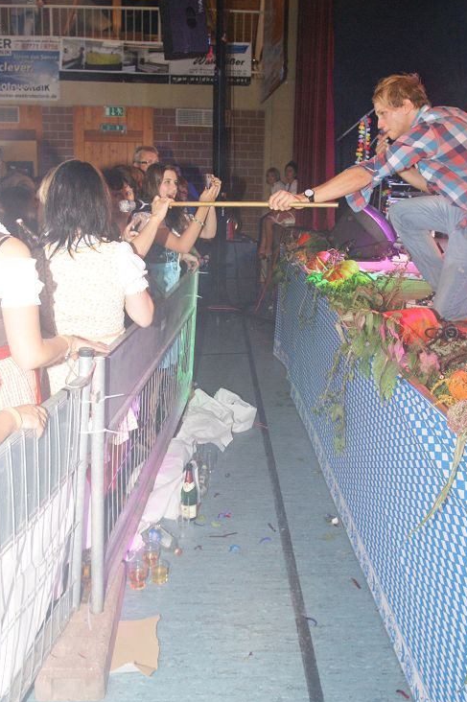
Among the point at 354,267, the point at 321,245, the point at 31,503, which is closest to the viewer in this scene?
the point at 31,503

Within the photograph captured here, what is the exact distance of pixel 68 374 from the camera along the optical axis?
2257 mm

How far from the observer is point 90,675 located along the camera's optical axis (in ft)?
6.80

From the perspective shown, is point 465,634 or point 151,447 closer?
point 465,634

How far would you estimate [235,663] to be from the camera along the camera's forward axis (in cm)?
232

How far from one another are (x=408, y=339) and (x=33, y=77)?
1107cm

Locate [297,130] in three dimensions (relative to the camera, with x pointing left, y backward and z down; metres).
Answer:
(-1.12, -11.02, -3.85)

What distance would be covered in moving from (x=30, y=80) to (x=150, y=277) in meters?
9.77

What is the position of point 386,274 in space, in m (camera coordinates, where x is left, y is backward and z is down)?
(-1.06, -4.39, -0.53)

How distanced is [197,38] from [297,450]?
5.36 m

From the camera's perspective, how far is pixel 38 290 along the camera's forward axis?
1.87 meters

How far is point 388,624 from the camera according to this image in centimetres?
238

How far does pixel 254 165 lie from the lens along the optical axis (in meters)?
12.4

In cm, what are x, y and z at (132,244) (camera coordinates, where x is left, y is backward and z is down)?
(52, -330, -55)

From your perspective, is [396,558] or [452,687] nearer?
[452,687]

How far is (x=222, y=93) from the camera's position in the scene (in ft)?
29.0

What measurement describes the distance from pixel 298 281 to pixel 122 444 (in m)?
2.99

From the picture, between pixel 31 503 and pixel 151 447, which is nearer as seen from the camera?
pixel 31 503

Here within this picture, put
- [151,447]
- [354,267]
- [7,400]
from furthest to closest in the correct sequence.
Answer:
[354,267] > [151,447] > [7,400]

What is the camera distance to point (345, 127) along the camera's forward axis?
318 inches

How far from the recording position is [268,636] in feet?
8.11

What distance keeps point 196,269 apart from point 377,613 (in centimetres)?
293

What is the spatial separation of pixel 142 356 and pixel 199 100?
10.3 m
